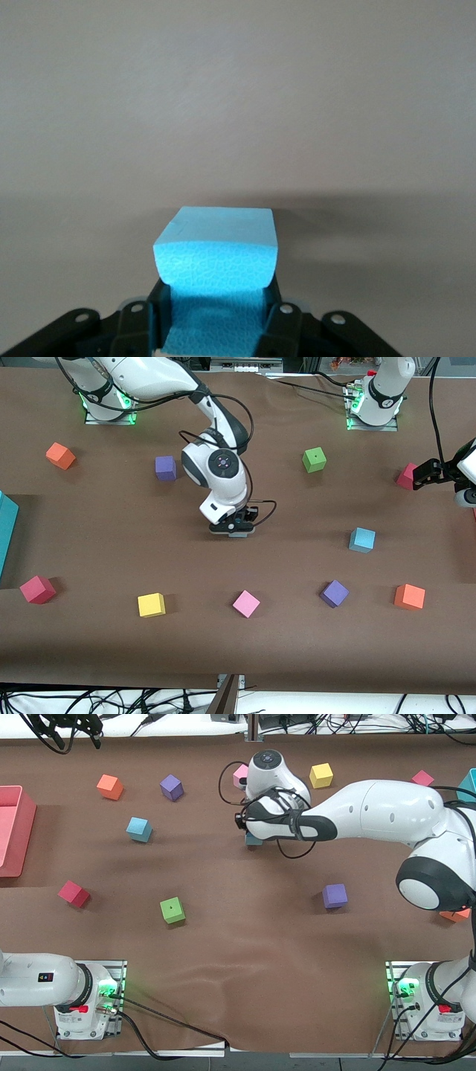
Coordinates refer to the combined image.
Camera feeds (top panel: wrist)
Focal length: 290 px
[INFO] the sky-blue block located at x=215, y=249 depth: 13.3 centimeters.
[INFO] lens-to-spot at x=214, y=198 distance: 22.6 centimeters.
[INFO] camera range to the spot at x=136, y=21: 21.6 centimeters.
[INFO] depth reading for the spot at x=220, y=206: 22.6 centimeters.
[INFO] distance from camera to the spot at x=426, y=108: 20.2 centimeters.
